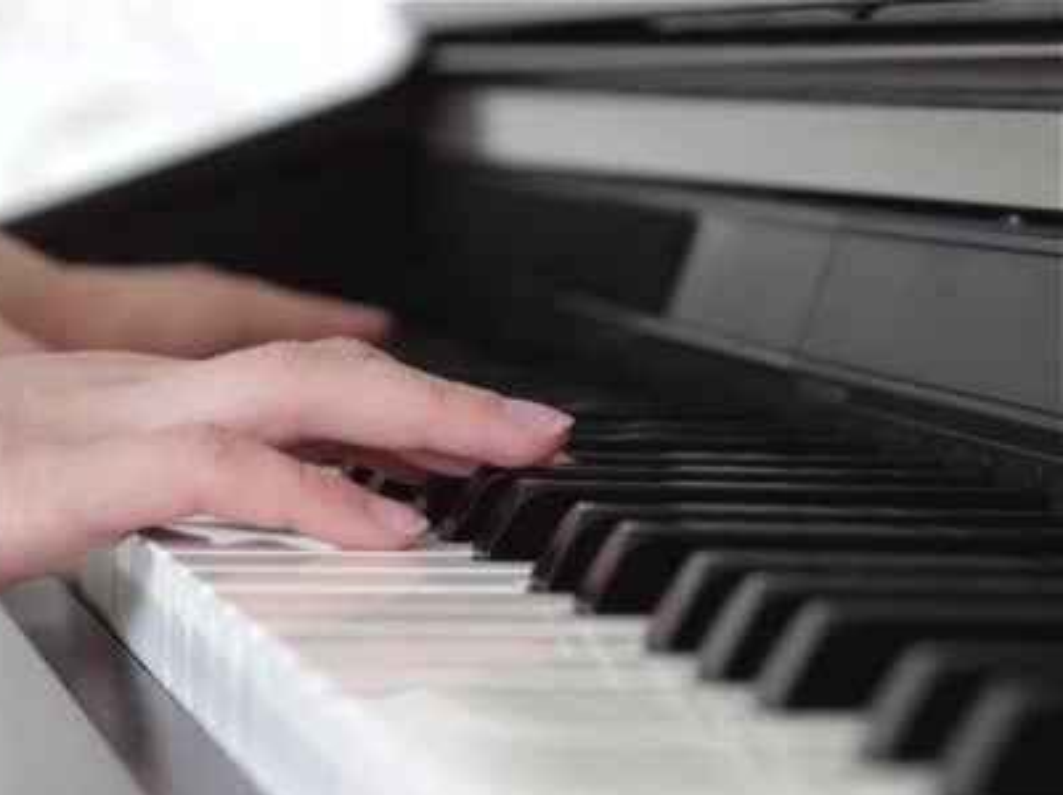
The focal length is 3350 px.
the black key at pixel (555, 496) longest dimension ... 8.5 centimetres.
